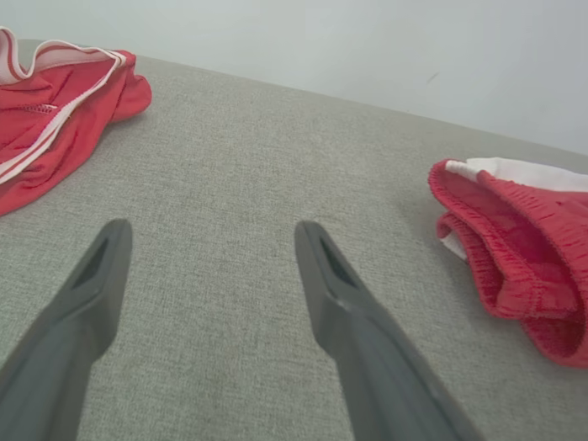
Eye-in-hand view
### How far off is the spot at pixel (363, 365) from whoever took this picture in mm?
75

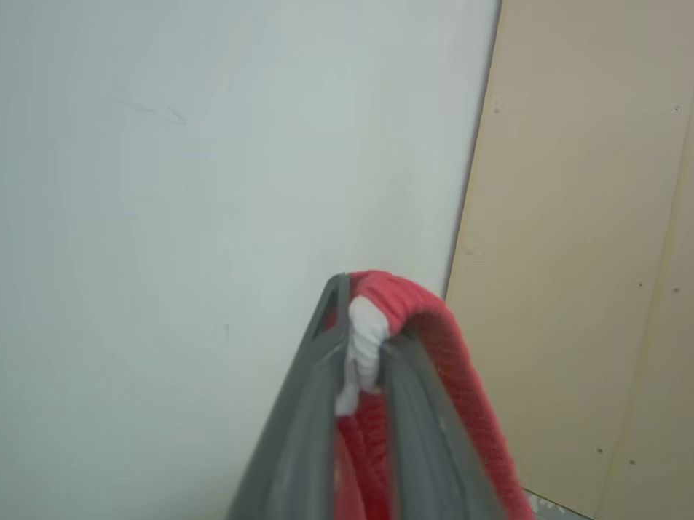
### How far off is the spot at pixel (246, 311) from whoever took this picture in mm?
634

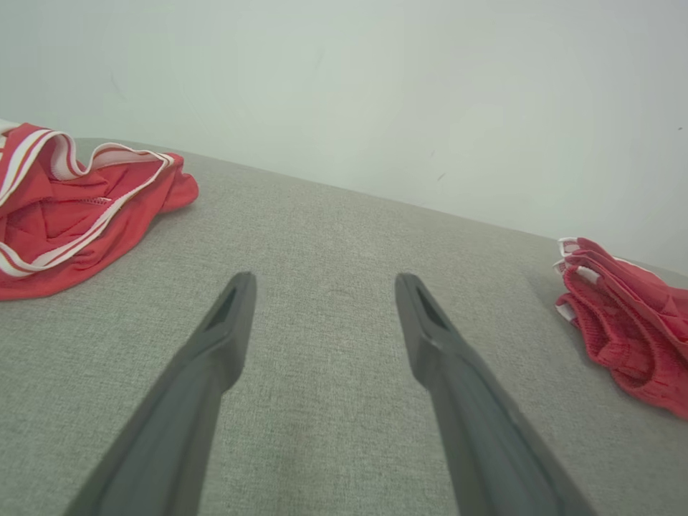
### How far off is the spot at pixel (446, 346) from whoever took this picture in mm?
79

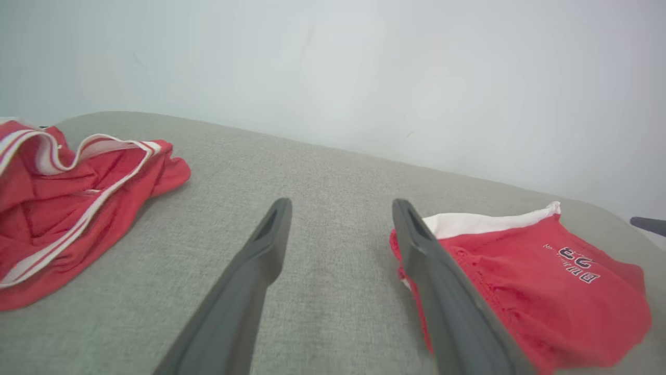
### How far off is the spot at pixel (219, 198) from whoever took this picture in mm?
246

